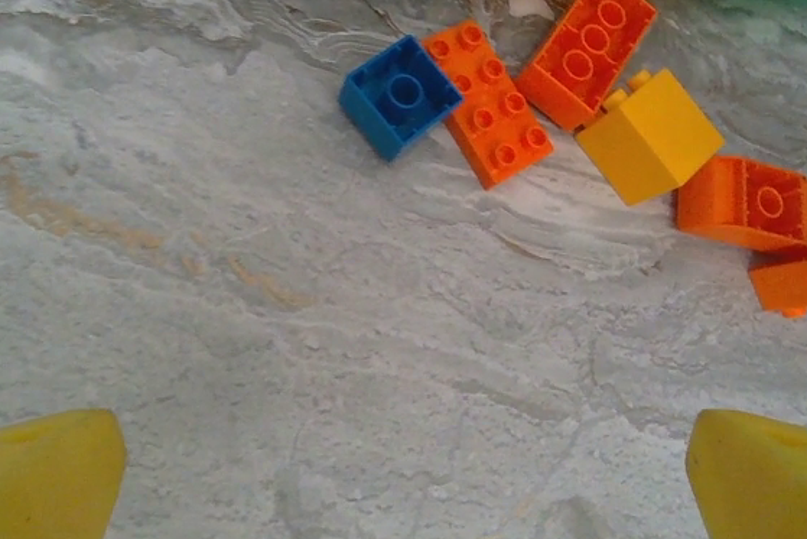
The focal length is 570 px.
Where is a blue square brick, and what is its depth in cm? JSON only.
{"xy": [403, 97], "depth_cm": 20.7}
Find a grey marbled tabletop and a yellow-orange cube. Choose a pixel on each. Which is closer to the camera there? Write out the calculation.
Grey marbled tabletop: at (218, 317), depth: about 18.8 cm
Yellow-orange cube: at (650, 135), depth: about 21.3 cm
Compare the depths: 18.8 < 21.3
Answer: grey marbled tabletop
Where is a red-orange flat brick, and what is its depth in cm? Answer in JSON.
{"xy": [494, 104], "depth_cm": 22.3}
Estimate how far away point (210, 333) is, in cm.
18.6
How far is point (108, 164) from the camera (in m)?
0.189
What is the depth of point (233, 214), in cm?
19.6
